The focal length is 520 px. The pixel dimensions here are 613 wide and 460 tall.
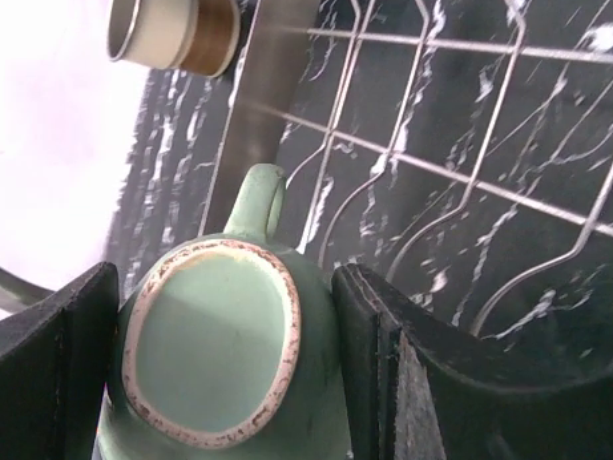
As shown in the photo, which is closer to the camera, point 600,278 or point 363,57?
point 600,278

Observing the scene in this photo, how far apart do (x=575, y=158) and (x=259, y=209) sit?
11.5 centimetres

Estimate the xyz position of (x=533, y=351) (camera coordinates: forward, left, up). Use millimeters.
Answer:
(195, -81, -43)

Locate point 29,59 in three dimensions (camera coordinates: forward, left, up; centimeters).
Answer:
(52.0, 29.1, 18.0)

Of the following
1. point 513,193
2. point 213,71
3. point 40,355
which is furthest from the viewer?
point 213,71

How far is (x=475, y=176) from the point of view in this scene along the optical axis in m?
0.220

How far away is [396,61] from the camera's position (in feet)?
0.853

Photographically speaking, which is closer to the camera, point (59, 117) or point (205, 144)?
point (205, 144)

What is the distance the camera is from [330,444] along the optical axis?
12.4 centimetres

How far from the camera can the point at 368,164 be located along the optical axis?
0.270 meters

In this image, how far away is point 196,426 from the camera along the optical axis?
0.356ft

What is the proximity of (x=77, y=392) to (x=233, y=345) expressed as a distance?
0.110 ft

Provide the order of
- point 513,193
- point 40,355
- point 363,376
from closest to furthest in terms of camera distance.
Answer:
point 40,355 → point 363,376 → point 513,193

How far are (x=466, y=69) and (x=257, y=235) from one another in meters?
0.136

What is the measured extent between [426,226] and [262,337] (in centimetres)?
14.0

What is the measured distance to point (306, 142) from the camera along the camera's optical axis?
1.027ft

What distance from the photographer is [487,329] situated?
21.0 centimetres

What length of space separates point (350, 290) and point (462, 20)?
0.519 ft

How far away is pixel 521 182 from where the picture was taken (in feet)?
0.668

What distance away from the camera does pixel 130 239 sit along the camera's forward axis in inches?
21.53

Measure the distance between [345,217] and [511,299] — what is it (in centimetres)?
10.1

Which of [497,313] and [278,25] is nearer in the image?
[497,313]

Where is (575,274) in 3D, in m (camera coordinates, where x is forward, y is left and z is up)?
(0.186, -0.091, -0.015)
